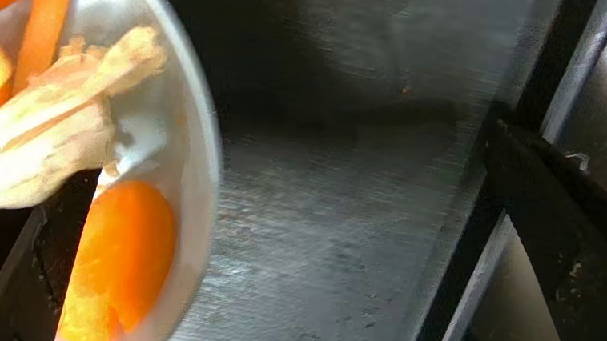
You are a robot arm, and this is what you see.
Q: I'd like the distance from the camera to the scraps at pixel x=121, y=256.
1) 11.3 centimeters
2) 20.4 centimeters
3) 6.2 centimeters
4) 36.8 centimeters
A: 1)
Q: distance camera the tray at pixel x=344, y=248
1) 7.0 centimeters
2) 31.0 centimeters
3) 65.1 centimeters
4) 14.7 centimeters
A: 4)
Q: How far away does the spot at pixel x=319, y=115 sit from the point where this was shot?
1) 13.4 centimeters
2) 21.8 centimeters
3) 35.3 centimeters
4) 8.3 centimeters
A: 1)
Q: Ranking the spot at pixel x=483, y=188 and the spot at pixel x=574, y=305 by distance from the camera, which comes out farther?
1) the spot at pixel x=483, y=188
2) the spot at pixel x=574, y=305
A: 1)
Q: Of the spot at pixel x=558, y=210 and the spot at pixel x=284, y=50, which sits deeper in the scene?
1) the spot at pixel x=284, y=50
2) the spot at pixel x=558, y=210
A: 1)
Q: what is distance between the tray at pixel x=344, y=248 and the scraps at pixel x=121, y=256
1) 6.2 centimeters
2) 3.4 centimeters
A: 1)
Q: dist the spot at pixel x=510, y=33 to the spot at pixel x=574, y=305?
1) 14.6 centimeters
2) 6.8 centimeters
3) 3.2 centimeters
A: 2)
